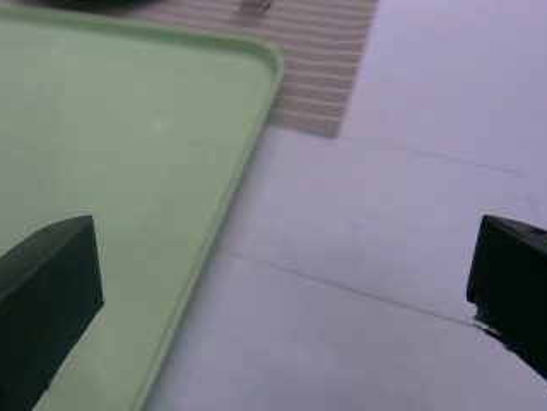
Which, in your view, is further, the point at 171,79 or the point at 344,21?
the point at 344,21

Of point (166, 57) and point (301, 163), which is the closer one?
point (301, 163)

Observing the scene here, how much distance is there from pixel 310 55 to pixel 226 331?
0.196m

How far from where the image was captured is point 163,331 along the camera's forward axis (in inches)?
6.81

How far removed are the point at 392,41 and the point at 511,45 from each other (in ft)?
0.256

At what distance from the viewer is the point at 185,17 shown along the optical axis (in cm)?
29.7

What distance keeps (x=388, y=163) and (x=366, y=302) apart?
8.3cm

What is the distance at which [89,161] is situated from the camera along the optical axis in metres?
0.226

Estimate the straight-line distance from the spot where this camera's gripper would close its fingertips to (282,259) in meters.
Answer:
0.082

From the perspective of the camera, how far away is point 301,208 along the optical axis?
0.207 m

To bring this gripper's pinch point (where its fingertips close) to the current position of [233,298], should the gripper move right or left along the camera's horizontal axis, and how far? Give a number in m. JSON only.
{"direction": "left", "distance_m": 0.021}

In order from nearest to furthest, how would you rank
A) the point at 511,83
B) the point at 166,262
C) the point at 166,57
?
the point at 166,262 → the point at 511,83 → the point at 166,57

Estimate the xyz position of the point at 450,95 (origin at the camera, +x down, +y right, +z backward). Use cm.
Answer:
(-7.0, 11.2, -24.2)

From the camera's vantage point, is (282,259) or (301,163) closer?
(282,259)

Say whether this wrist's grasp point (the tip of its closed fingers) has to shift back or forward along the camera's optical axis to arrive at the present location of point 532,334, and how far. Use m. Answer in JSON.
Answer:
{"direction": "back", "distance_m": 0.035}

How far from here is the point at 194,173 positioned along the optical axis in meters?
0.217

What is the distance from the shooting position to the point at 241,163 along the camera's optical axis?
21.0cm

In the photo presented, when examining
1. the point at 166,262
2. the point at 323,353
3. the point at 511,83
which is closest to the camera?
the point at 323,353

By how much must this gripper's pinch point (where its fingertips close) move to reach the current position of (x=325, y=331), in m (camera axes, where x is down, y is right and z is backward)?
(0.052, 0.023, -0.061)

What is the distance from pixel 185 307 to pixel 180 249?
0.033 m

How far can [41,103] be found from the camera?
0.835 ft

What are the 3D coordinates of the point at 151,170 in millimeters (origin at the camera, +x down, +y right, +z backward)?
(-21, -74, -220)

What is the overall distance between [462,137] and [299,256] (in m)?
0.122

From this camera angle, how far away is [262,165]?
8.73 inches

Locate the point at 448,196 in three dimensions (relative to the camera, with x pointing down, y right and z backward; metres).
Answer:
(-0.005, 0.094, -0.207)

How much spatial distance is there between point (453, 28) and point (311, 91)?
118 mm

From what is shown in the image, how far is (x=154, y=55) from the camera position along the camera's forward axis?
10.68 inches
